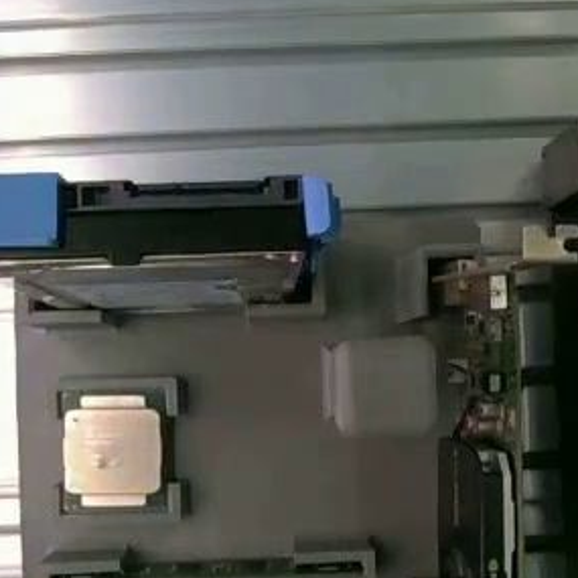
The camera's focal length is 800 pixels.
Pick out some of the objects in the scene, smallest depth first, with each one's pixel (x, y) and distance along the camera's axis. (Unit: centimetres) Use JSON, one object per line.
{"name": "white plastic block", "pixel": [372, 386], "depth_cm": 23.4}
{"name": "CPU processor", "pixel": [116, 445], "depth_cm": 35.4}

